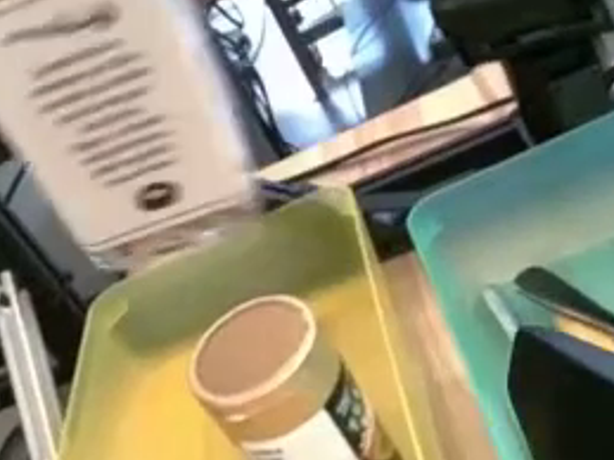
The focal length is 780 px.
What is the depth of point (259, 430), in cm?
30.2
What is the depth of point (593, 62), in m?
0.420
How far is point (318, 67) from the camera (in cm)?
244.2
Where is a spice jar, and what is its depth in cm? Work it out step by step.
Position in the image: (276, 387)
Edges: (240, 444), (349, 377)
Span in pixels = √((349 - 240)² + (444 - 377)²) = 128 px
True span ≈ 5.1 cm
Distance = focal length × true span / span in pixels = 780 × 5.1 / 128 = 31.1 cm
